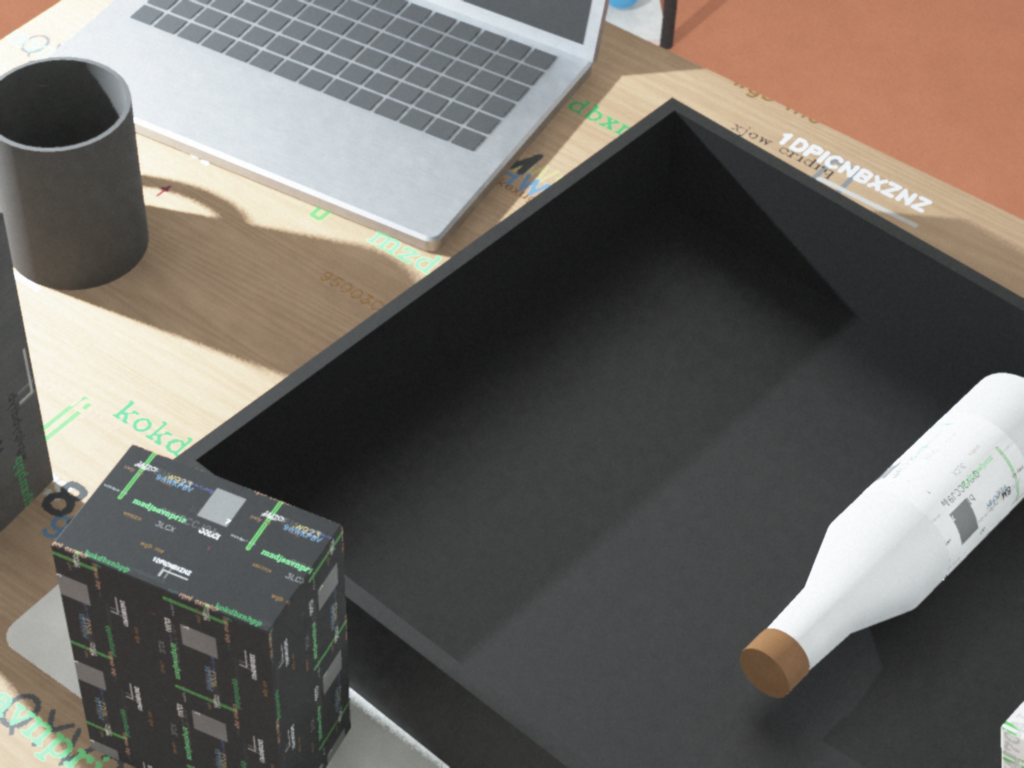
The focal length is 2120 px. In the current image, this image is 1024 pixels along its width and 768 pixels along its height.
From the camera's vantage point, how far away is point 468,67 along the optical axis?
4.557ft

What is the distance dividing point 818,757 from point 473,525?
223mm

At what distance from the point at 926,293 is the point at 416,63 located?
386 millimetres

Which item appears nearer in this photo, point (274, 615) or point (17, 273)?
point (274, 615)

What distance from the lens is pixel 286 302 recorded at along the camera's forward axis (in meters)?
1.253

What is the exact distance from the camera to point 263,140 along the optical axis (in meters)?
1.334

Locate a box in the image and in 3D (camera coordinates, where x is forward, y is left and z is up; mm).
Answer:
[204,621], at (908, 131, -101)

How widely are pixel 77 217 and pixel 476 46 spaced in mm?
322

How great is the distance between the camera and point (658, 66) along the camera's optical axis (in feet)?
4.648

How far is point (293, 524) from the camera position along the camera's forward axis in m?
0.933

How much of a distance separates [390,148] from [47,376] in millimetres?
268

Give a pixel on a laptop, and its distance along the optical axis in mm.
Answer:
[352,93], 1368 mm

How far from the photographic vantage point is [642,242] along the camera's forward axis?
129.3 cm

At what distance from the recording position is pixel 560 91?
137.7 cm

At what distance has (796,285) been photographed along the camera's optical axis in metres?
1.271

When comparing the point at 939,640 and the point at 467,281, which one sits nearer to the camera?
the point at 939,640

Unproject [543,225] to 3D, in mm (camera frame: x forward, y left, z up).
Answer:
(1217, -18, 91)

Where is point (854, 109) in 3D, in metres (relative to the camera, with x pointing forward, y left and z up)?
(2.716, -0.438, 0.351)

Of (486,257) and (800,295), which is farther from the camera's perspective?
(800,295)
